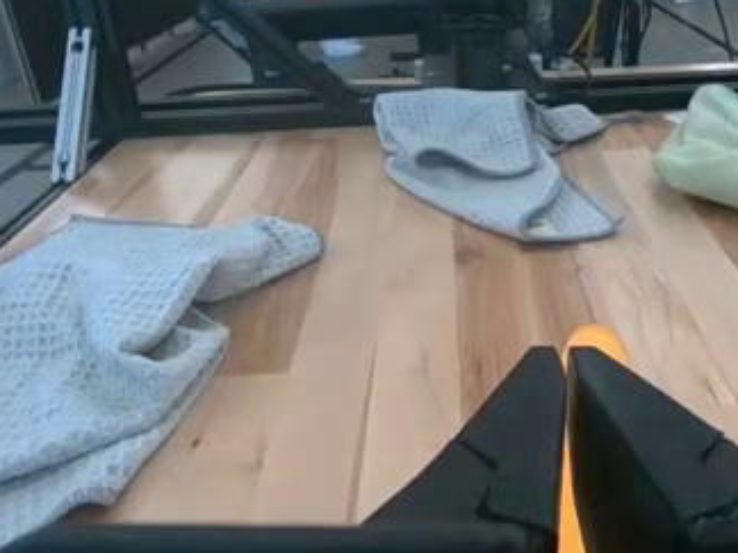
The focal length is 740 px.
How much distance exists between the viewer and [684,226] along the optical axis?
48.1 cm

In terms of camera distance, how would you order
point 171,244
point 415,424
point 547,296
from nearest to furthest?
point 415,424 → point 547,296 → point 171,244

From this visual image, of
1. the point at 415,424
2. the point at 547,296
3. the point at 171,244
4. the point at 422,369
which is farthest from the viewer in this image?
the point at 171,244

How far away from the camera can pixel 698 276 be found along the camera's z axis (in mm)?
424

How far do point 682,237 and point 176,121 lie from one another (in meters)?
0.510

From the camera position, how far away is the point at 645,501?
0.064 m

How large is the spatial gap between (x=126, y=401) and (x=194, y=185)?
287mm

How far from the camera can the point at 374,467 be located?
12.75 inches

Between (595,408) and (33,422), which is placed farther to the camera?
(33,422)

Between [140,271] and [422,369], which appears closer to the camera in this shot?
[422,369]

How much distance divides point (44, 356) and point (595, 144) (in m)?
0.454

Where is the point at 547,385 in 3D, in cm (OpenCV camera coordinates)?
(2.2, 1.3, 8.8)

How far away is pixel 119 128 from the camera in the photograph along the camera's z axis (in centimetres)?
76.0

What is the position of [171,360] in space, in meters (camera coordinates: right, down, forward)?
(-0.098, 0.042, 0.398)

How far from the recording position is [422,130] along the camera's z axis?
2.047 ft

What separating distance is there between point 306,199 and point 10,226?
8.37 inches

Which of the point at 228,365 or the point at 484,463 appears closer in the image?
the point at 484,463

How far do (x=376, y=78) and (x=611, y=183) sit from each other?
37.9cm

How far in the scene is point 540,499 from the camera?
62mm

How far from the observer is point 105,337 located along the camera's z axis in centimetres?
39.9

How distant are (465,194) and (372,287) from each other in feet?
0.433

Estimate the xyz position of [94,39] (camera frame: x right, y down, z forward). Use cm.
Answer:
(-24.8, -21.8, 71.7)

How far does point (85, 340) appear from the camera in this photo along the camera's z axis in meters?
0.436
